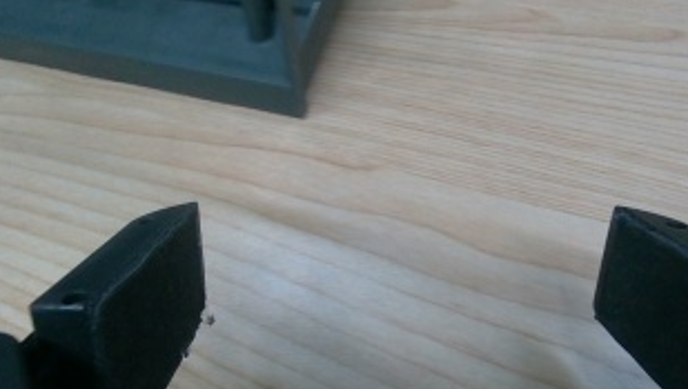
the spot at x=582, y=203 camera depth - 13.5 cm
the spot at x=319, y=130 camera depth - 16.0 cm
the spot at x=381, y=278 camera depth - 12.6 cm
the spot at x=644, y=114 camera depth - 15.3 cm
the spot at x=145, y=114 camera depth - 17.1 cm
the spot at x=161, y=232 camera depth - 7.8 cm
